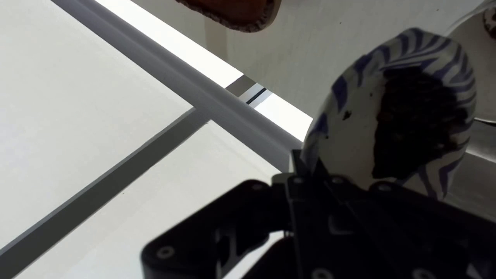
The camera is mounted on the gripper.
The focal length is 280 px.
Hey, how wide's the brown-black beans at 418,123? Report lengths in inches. roughly 2.1 inches
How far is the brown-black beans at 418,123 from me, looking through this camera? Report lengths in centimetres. roughly 18.1 centimetres
